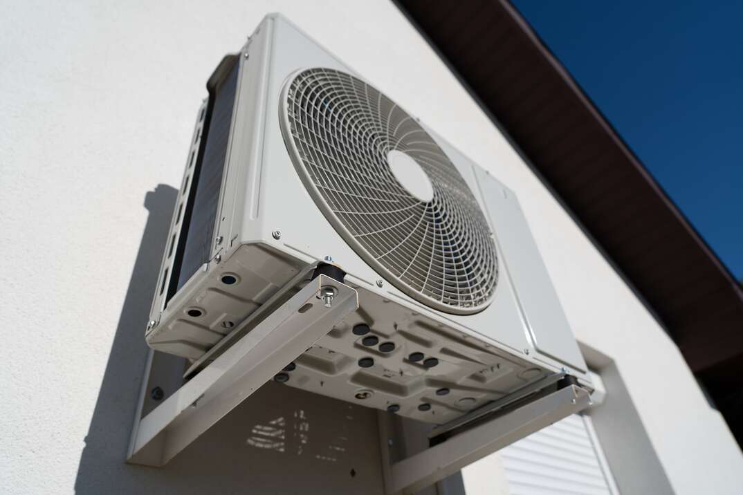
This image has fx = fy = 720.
Query: Work out how far the fan hub is from the camera's viewpoint.
Result: approximately 107.1 centimeters
Query: how long the fan hub is?
Result: approximately 9.4 centimeters
Query: What is the distance between the camera and the fan cover?
Result: approximately 96.1 centimeters
Query: Give an estimate of the overall length of the fan cover.
Result: approximately 41.1 centimeters
